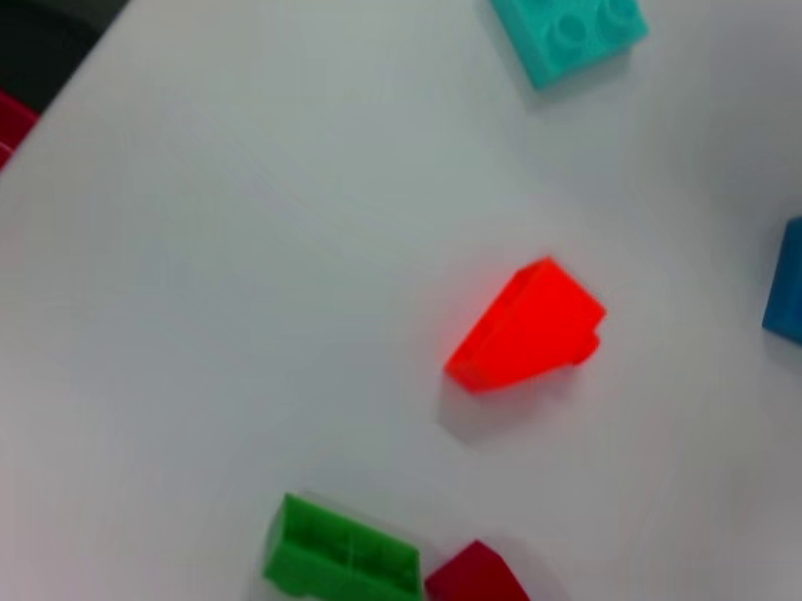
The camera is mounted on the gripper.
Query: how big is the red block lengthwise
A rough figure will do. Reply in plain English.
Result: The span of the red block along its longest direction is 31 mm.
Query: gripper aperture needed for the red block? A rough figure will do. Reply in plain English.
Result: The red block has a width of 22 mm.
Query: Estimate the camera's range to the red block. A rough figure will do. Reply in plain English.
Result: From the look of it, the red block is 192 mm from the camera.
